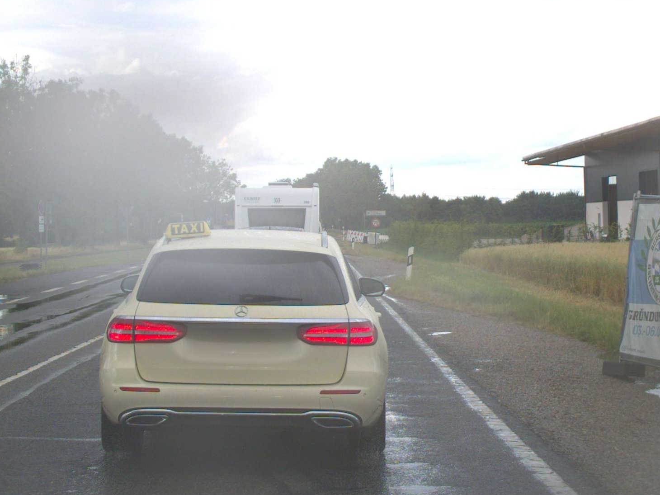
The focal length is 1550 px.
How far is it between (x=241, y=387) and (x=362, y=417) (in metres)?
0.72

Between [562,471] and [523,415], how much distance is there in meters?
3.15

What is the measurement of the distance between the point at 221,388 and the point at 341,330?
2.53ft

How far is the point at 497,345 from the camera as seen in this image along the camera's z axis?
67.8ft

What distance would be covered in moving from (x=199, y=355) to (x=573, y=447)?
3.36 m

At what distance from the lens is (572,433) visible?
38.8ft

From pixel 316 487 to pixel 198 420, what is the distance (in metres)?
0.78

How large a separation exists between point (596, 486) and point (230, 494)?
2.15 m

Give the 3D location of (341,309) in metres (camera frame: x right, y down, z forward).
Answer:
(0.07, 0.36, 8.97)

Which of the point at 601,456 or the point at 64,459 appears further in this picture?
the point at 601,456

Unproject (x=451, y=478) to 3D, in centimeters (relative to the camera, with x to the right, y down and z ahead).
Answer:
(73, 138, 929)

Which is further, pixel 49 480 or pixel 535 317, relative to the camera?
pixel 535 317

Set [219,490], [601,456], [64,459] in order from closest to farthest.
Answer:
[219,490], [64,459], [601,456]

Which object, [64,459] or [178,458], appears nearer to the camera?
[178,458]

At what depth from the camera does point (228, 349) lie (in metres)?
8.98

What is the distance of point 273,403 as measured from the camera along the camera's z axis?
8897 mm

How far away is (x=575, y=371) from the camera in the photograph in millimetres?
17451

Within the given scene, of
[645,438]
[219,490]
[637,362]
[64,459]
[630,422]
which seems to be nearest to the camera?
[219,490]

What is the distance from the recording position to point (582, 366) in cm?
1819

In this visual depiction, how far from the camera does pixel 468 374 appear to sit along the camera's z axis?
15852 mm

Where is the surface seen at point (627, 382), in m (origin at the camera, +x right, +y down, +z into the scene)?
(3.20, 1.44, 16.69)

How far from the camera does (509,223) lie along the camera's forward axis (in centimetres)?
7104

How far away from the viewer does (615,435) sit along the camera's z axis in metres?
11.8
